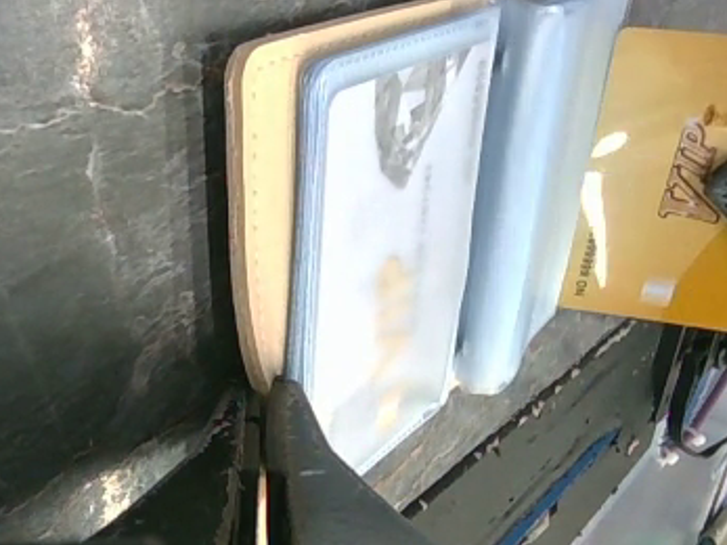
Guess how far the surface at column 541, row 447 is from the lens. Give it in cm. 31.9cm
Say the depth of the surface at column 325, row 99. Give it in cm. 12.6cm
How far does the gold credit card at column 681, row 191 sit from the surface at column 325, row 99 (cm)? 14.3cm
